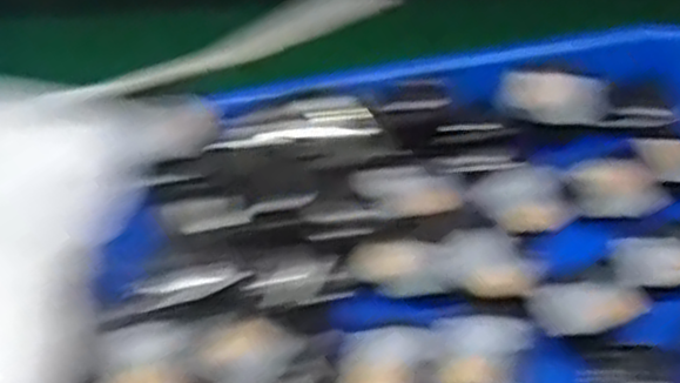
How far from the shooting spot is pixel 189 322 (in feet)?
1.41

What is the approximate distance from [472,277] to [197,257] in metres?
0.13

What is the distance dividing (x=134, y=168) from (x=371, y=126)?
119 millimetres

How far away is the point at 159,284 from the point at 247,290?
40 mm

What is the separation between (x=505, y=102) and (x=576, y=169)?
5.3 centimetres

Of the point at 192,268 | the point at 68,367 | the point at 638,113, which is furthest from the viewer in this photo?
the point at 638,113

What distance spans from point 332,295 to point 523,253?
0.315 ft

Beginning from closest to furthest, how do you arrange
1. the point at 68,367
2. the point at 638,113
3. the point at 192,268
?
the point at 68,367 < the point at 192,268 < the point at 638,113

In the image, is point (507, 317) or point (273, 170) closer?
point (507, 317)

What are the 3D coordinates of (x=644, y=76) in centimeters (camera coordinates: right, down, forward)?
(16.6, -6.2, 49.2)

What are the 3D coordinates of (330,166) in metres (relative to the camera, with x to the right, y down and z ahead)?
(-0.004, -0.012, 0.470)

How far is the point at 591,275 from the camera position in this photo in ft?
1.40

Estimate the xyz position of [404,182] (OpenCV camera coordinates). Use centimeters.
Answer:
(3.4, -0.4, 47.1)

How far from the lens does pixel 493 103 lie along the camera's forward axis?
0.49m

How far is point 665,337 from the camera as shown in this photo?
15.92 inches

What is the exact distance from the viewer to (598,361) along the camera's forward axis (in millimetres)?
404

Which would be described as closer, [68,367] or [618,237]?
[68,367]

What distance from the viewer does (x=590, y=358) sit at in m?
0.41

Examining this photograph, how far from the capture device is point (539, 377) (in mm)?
402

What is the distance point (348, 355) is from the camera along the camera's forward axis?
424 millimetres

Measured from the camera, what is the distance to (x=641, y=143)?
1.576 feet

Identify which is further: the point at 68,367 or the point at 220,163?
the point at 220,163

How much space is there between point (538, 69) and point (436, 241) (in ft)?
0.39
